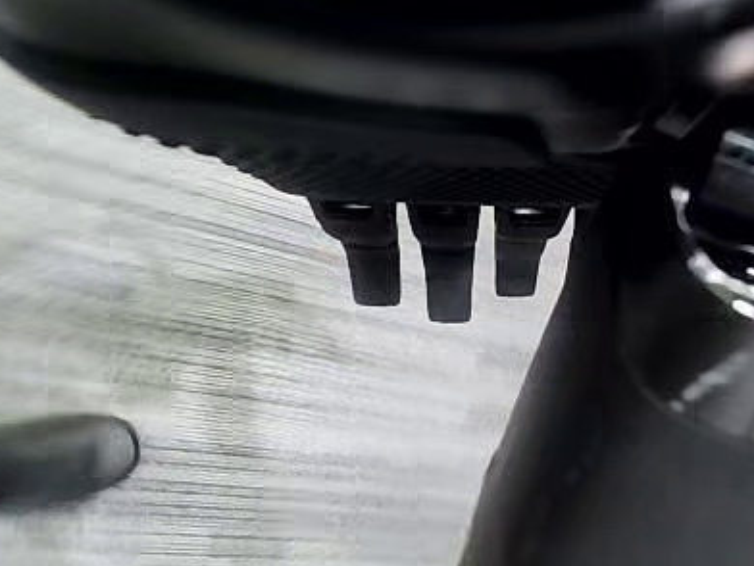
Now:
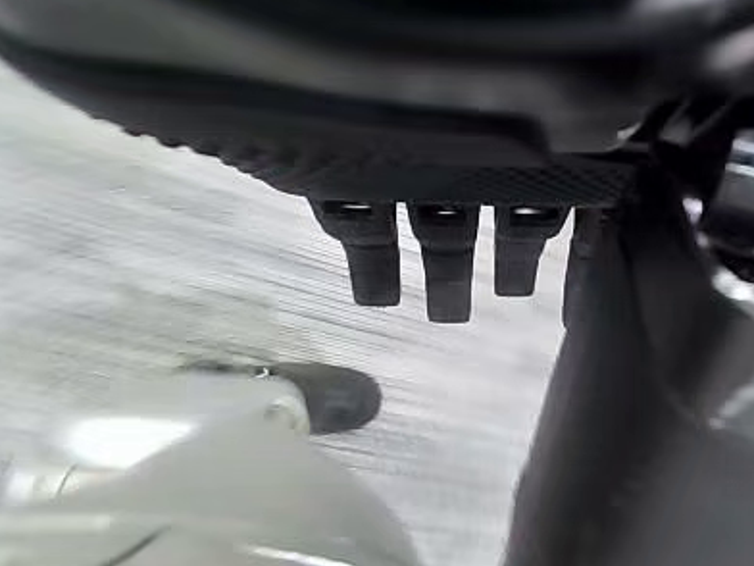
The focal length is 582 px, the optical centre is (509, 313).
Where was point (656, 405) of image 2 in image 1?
on the gripper
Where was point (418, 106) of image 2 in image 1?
on the gripper
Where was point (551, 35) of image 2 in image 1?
on the gripper
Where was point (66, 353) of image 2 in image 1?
out of view
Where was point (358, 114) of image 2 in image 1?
on the gripper
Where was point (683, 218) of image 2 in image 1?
on the gripper
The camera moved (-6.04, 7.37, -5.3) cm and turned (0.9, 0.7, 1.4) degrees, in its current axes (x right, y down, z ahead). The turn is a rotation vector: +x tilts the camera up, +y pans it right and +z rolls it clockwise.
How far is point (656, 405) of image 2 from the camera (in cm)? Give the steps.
Match in image 1: it moves with the camera, so can't triangulate
Depth by eye ≈ 7.6 cm
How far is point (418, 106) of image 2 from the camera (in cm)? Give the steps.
Match in image 1: it moves with the camera, so can't triangulate
Depth by eye ≈ 6.5 cm
